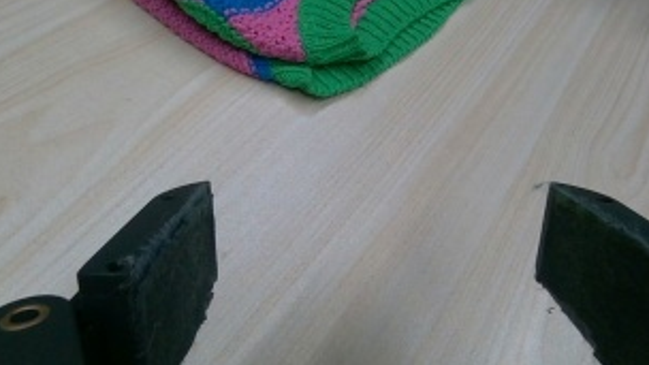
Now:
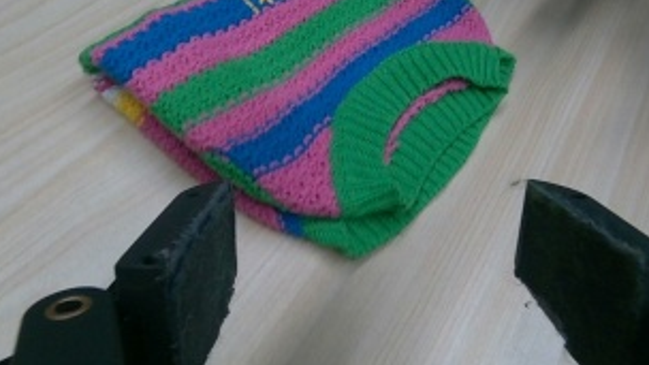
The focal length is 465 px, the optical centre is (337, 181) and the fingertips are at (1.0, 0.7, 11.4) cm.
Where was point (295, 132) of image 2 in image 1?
out of view
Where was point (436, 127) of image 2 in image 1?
[404, 3]
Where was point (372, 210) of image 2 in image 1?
[335, 56]
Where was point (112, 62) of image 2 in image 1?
out of view
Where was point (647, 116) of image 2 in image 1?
[619, 12]
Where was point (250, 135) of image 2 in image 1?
out of view
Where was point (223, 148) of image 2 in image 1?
out of view
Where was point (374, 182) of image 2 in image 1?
[338, 33]
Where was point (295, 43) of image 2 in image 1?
out of view
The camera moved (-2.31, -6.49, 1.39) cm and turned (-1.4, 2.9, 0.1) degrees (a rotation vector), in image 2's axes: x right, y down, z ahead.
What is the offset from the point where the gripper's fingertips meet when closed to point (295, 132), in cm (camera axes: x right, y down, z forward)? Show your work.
In image 1: out of view, so can't triangulate
Depth ≈ 17.3 cm
Right of the camera = (x - centre x) * depth / focal length = (295 - 337) * 17.3 / 465 = -1.6 cm
Down from the camera = (y - centre y) * depth / focal length = (132 - 181) * 17.3 / 465 = -1.8 cm
Offset = (right, down, depth) - fingertips = (-1.6, -1.8, 17.3) - (1.0, 0.7, 11.4) = (-2.6, -2.5, 5.9) cm
Between the fingers? no
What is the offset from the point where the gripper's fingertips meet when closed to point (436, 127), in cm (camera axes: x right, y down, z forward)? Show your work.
In image 1: (404, 3)
Lens distortion: small
With the camera's turn undone = (404, 3) rotated by (1.4, -2.9, -0.1) degrees = (380, -9)
Shift in y = -9 - 127 = -136 px
Pixels from centre = -9 - 181 = -190 px
Depth = (focal length * move down - pixels from centre * move ahead) / shift = (465 * (-6.49) - (-190) * 1.39) / (-136) = (-3017.85 - (-264.1)) / (-136) = -2753.75 / (-136) = 20.2 cm
Right of the camera = (x - centre x) * depth / focal length = (436 - 337) * 20.2 / 465 = 4.3 cm
Down from the camera = (y - centre y) * depth / focal length = (127 - 181) * 20.2 / 465 = -2.3 cm
Offset = (right, down, depth) - fingertips = (4.3, -2.3, 20.2) - (1.0, 0.7, 11.4) = (3.3, -3.0, 8.8) cm
Between the fingers? no
